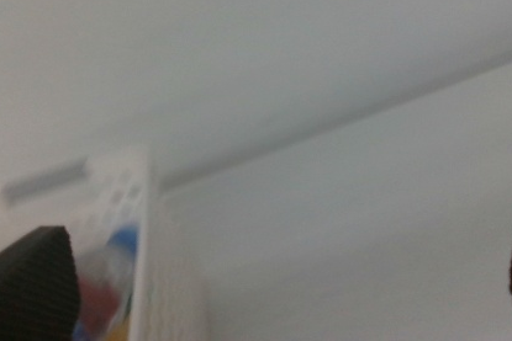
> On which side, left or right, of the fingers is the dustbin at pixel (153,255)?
left
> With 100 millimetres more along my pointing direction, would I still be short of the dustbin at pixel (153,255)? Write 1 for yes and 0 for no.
1
